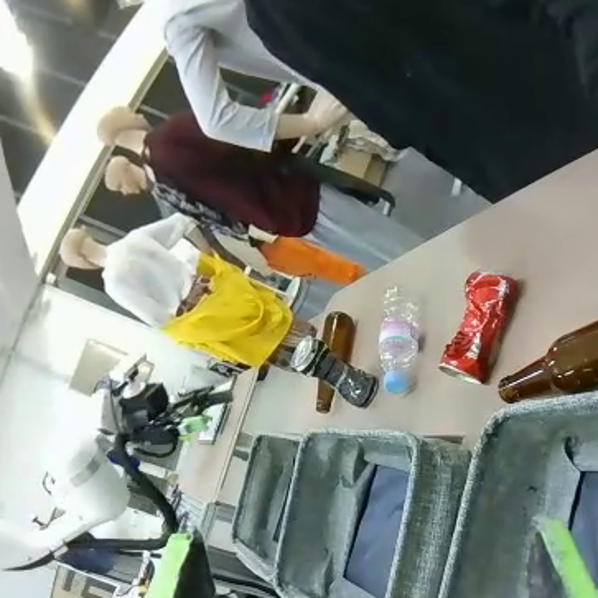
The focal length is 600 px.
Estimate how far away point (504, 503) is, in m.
0.47
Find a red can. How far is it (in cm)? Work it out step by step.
Location: (491, 294)
Edges: (462, 377), (496, 274)
Size in the image = √((496 - 462)² + (377 - 274)²) = 108 px
Real size ≈ 12.1 cm
Depth = focal length · real size / size in the image = 600 · 12.1 / 108 = 67.2 cm
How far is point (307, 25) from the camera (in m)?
0.64
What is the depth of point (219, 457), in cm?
249.5
